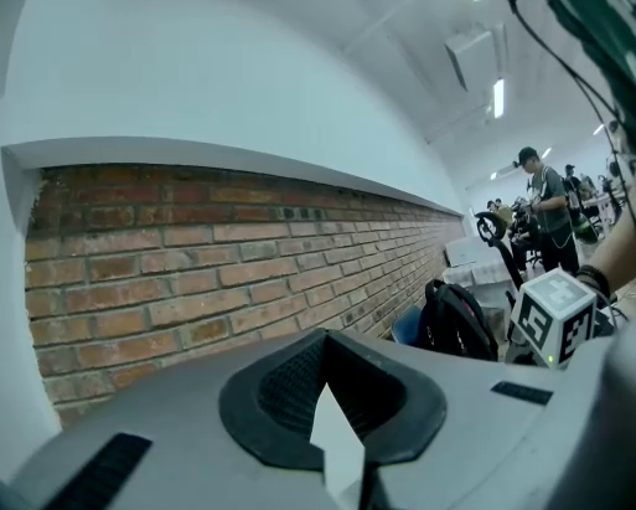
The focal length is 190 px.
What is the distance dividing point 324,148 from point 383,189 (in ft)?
1.460

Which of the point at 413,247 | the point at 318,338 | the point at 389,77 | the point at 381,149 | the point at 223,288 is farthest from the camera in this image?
the point at 389,77

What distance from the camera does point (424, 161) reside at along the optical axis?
1746mm

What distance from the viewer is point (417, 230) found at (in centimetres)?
137.1

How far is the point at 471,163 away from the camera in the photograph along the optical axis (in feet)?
10.673

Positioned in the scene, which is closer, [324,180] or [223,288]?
[223,288]

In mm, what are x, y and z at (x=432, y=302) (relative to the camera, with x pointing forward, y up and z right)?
(610, -176, 411)

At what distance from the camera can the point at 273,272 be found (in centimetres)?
53.7

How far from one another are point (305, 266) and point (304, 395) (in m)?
0.527

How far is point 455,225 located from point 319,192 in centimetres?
315.2

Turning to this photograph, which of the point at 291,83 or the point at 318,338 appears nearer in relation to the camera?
the point at 318,338

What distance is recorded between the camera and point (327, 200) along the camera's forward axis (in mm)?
764

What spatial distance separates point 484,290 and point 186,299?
6.363 feet

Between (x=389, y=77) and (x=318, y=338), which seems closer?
(x=318, y=338)

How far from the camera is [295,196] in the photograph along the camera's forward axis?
2.145 feet

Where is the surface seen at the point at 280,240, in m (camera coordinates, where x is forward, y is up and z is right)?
(0.577, 0.046, -0.117)

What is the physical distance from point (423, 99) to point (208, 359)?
3274mm

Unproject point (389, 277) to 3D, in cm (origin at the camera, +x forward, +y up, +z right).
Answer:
(92.8, -11.8, 37.0)

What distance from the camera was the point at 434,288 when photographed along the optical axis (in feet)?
2.211

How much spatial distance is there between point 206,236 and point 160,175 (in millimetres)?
208

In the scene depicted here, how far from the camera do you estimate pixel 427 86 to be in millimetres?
1704

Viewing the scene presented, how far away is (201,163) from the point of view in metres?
0.396

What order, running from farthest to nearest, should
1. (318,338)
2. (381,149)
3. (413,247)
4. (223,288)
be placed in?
(413,247)
(381,149)
(223,288)
(318,338)
